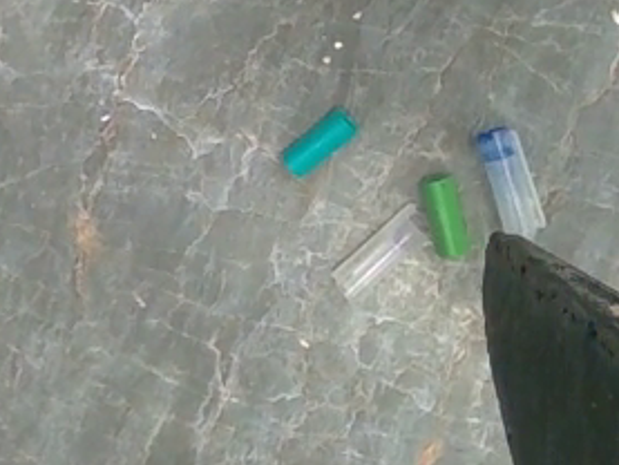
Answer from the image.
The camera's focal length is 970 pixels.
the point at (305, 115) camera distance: 39 centimeters
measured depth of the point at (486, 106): 38 centimeters
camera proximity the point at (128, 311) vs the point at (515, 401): the point at (515, 401)
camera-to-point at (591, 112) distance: 37 centimeters
